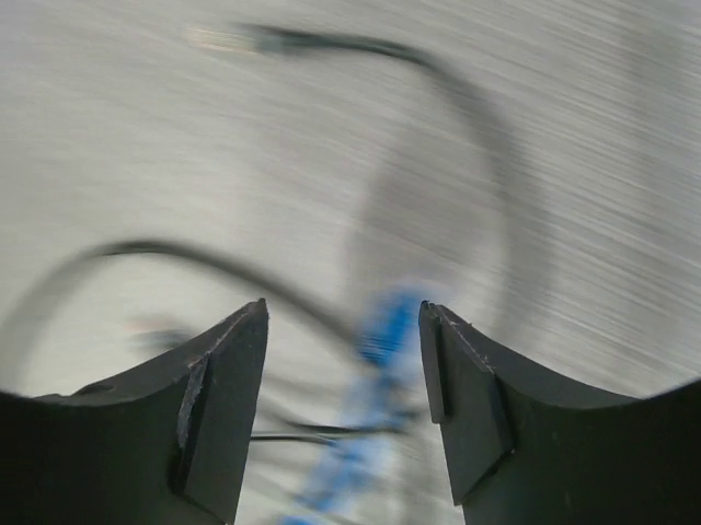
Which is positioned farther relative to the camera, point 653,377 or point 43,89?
point 43,89

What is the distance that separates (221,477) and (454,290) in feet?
0.52

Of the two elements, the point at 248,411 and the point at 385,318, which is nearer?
the point at 248,411

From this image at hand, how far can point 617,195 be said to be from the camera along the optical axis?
0.678 feet

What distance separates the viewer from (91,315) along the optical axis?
0.27m

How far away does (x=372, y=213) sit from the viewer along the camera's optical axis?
23.0 cm

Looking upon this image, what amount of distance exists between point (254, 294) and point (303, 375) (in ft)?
0.18

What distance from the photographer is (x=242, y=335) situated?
11.7 cm

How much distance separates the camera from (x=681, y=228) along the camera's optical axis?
0.664 feet

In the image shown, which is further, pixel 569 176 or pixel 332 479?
pixel 332 479

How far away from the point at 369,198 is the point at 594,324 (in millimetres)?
133

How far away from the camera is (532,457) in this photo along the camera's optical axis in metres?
0.06

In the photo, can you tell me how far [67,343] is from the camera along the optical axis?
0.905ft

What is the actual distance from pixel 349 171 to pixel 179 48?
0.12 m

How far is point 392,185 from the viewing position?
22.6cm

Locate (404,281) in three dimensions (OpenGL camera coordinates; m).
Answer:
(0.028, -0.011, -0.232)

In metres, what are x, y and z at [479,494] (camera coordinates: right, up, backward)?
(0.027, -0.049, -0.089)

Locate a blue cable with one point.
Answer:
(378, 338)
